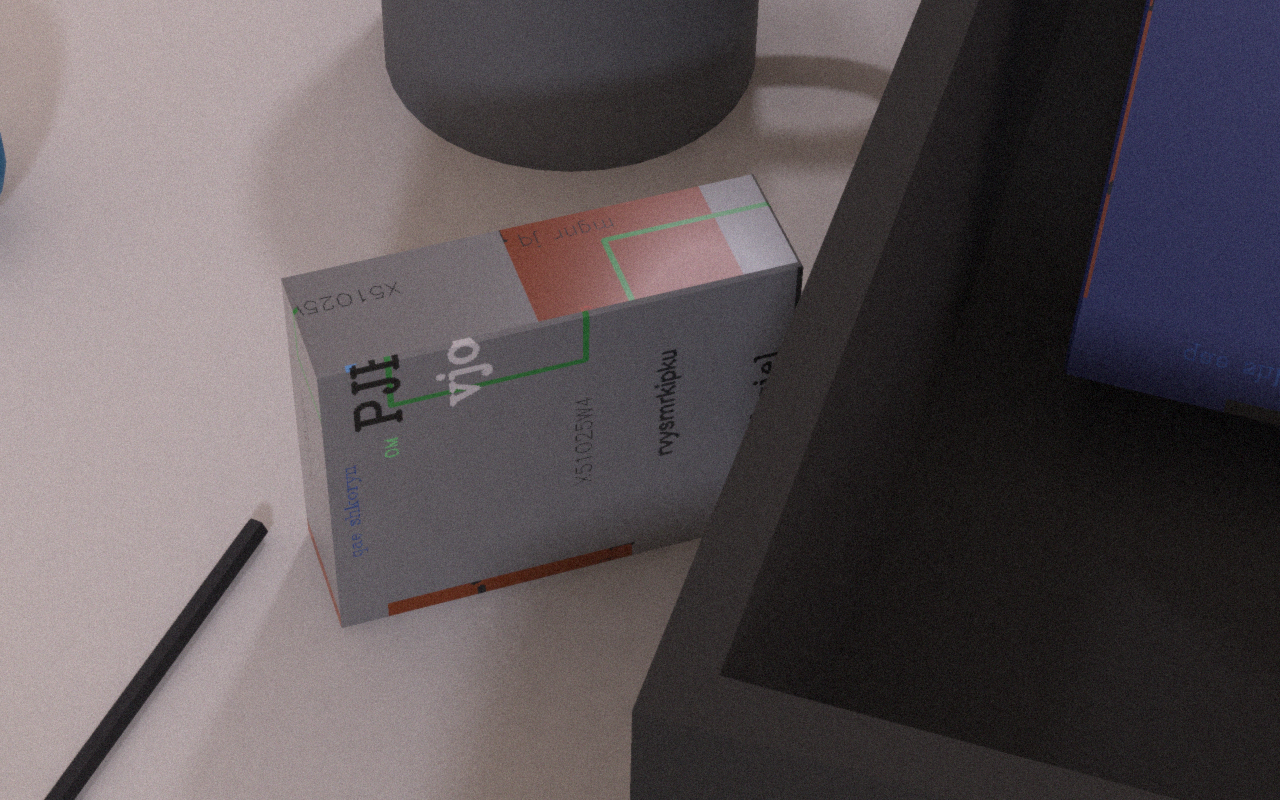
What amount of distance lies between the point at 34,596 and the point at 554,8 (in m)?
0.17

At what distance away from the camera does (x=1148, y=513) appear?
1.870ft

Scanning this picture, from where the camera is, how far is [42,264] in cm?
61.8

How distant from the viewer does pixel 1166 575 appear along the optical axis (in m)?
0.56

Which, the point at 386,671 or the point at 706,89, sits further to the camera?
the point at 706,89

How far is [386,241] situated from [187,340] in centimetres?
5.1

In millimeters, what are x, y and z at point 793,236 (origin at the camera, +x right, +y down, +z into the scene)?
(34, -37, 628)

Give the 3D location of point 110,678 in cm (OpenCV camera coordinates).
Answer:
(-10.2, 5.4, 54.1)

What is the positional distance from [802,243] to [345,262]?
102mm

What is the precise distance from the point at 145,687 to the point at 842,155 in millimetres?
212

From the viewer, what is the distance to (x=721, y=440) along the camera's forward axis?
1.793 ft

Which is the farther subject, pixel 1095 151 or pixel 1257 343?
pixel 1095 151

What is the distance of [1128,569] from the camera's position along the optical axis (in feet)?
1.84

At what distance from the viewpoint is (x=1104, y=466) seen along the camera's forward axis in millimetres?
578

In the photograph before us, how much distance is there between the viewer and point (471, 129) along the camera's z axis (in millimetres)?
639

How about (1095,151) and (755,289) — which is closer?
(755,289)

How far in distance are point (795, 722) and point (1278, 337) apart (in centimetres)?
19.5

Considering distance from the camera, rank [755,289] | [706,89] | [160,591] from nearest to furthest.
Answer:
[755,289], [160,591], [706,89]

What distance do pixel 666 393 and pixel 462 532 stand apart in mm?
48

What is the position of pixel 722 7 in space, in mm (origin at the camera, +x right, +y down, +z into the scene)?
(18, -88, 627)

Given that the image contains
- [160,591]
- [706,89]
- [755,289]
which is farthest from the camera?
[706,89]

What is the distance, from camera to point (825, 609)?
0.50 m

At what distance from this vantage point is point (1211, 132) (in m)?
0.54
